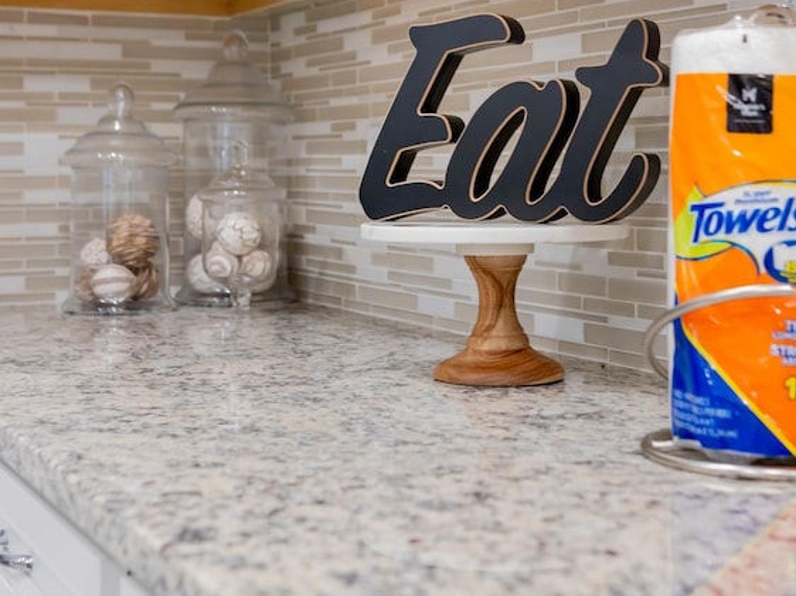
(1) Which is farther from the spot the photo was taken from, the wooden cake stand or the paper towel packaging?
Solution: The wooden cake stand, by depth.
(2) Is the glass jar lid near column 234, row 87 nearer the camera than the metal paper towel holder, or is it the reverse?
Solution: The metal paper towel holder is the nearer one.
(3) What distance is the glass apothecary jar near column 211, row 156 from the camera at?
Solution: Looks like 240 cm.
(4) What is the Euclidean distance between the glass jar lid near column 234, row 87 and pixel column 323, row 473?
Solution: That's roughly 109 cm.
